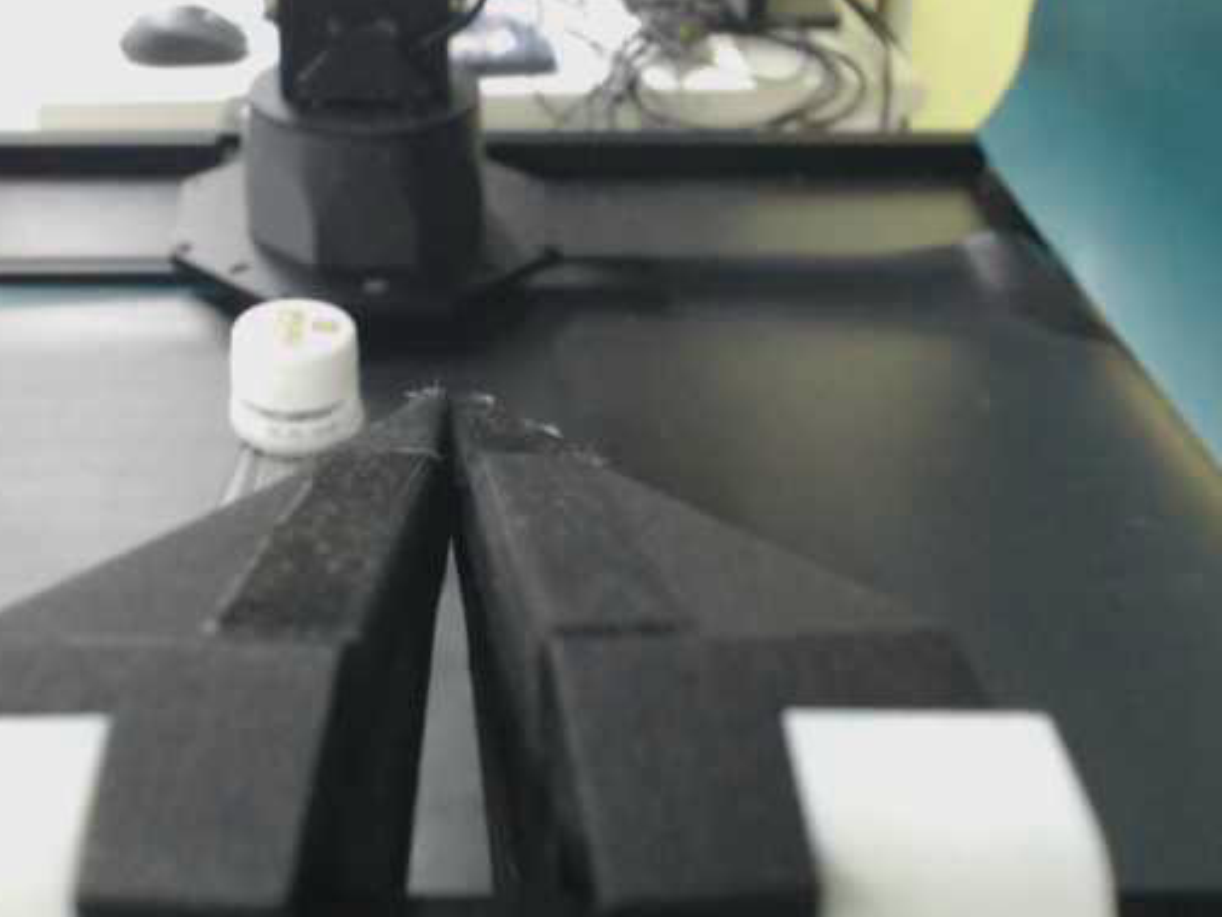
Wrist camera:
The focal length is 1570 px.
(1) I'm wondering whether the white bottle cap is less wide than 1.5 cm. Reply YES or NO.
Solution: NO.
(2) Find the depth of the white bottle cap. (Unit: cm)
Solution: 36.5 cm.
